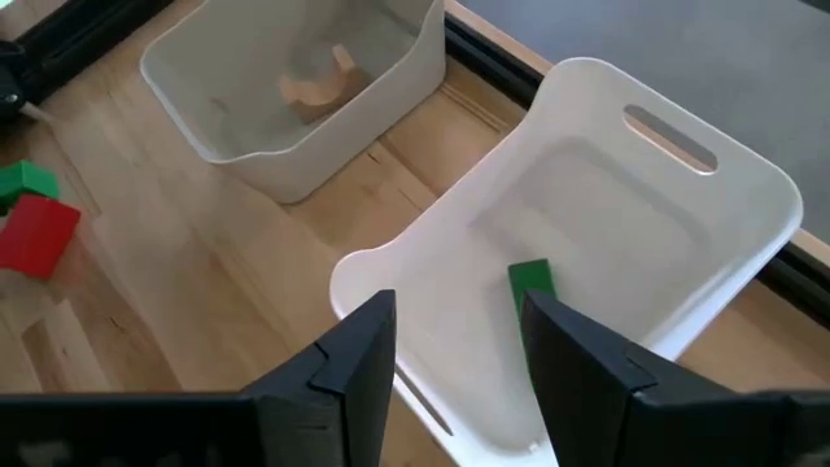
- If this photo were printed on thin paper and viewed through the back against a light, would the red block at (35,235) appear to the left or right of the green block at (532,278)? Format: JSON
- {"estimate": "right"}
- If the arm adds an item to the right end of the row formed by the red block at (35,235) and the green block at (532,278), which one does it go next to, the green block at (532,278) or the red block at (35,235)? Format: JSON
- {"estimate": "the green block"}
